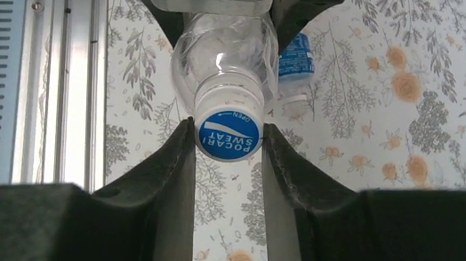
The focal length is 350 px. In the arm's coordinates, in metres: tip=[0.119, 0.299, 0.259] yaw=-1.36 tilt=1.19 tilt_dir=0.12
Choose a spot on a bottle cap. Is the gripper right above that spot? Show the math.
Bottle cap: pixel (227, 134)
Going straight down, the gripper lands at: (231, 130)
Offset right in the picture ~ -0.005 m
Offset up in the picture ~ -0.003 m
Picture right, in the arm's axes = (cos(yaw), sin(yaw)) = (cos(-1.36), sin(-1.36)) = (0.209, -0.978)
Picture up, in the arm's axes = (-sin(yaw), cos(yaw)) = (0.978, 0.209)
Move = offset right * picture right + offset up * picture up = -0.005 * (0.209, -0.978) + (-0.003) * (0.978, 0.209) = (-0.004, 0.004) m
New position = tip + move = (0.119, 0.299) + (-0.004, 0.004) = (0.115, 0.303) m
Distance to move = sqrt((-0.004)**2 + 0.004**2) = 0.006 m
Lined up (within 0.02 m)? 0.006 < 0.02, so yes
